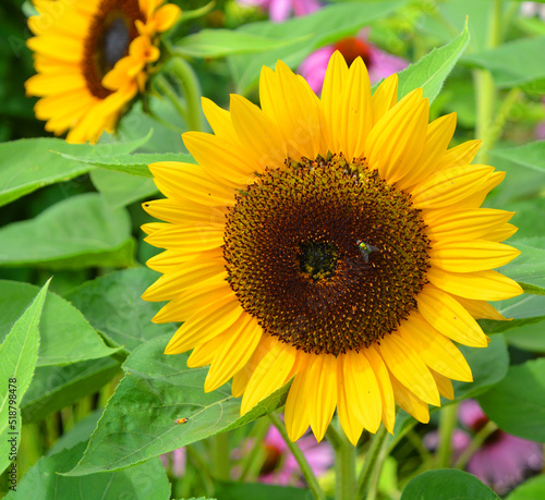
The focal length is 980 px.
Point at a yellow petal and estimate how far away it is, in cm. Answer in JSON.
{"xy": [292, 110], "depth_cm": 34.8}
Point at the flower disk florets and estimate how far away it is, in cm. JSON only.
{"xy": [326, 254], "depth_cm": 37.5}
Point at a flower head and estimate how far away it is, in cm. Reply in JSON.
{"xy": [329, 248], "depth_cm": 37.4}
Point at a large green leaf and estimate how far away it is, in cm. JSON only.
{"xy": [159, 410], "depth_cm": 35.1}
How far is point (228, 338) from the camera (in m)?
0.373
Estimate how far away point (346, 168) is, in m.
0.362
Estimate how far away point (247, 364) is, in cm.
37.4
